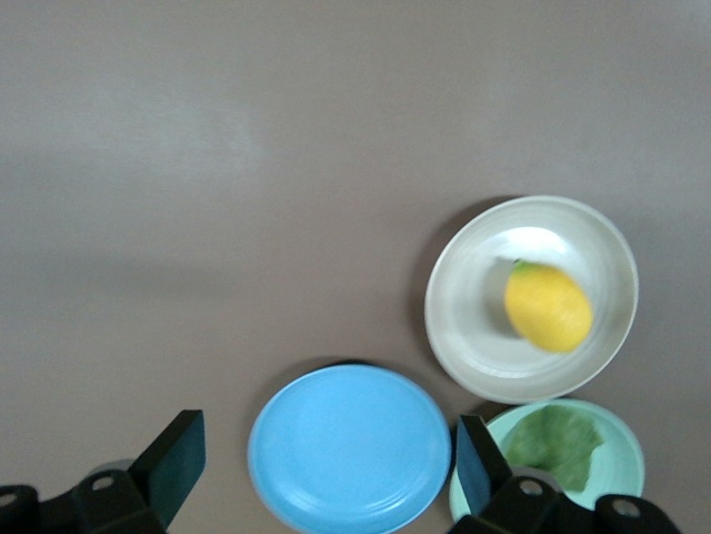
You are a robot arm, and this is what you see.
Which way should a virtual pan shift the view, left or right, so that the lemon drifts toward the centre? Right
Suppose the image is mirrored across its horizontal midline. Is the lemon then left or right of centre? Right
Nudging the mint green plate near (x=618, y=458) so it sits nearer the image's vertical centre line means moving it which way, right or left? Left
